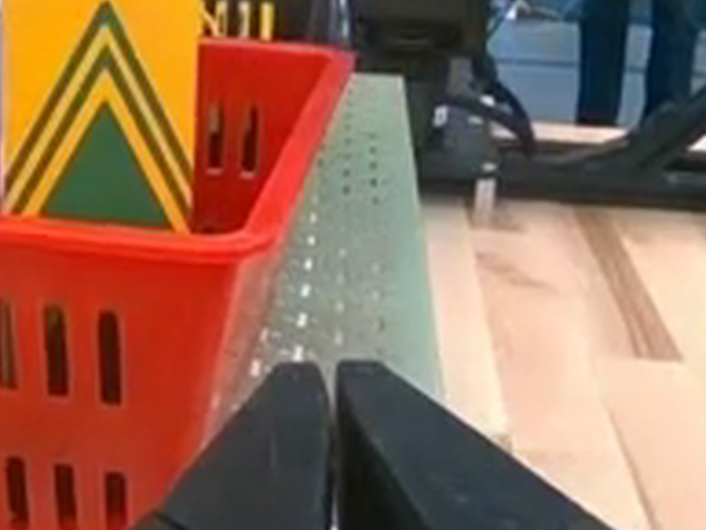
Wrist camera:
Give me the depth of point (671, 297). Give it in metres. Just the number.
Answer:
0.649
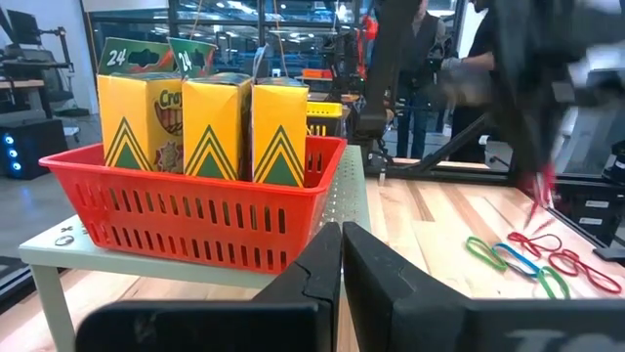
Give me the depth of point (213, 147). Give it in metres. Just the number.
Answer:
0.157
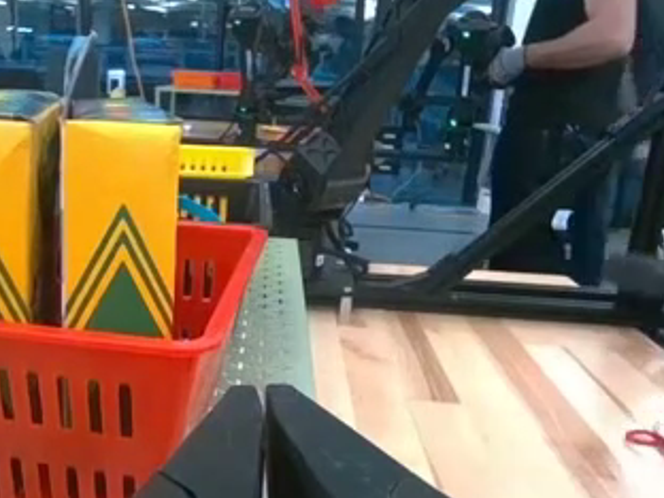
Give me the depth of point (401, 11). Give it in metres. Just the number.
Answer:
0.635
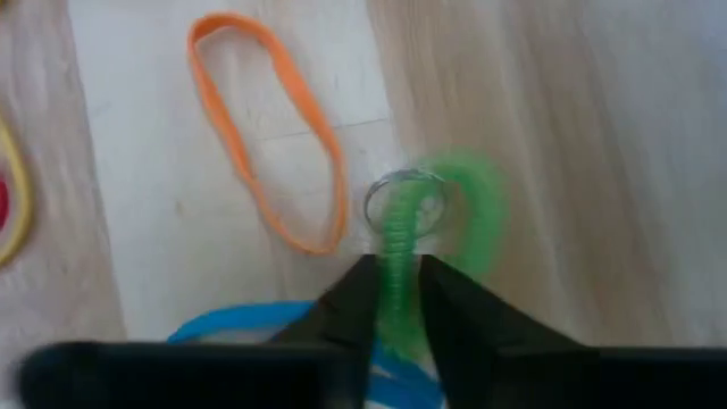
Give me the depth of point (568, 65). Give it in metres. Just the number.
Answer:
0.124
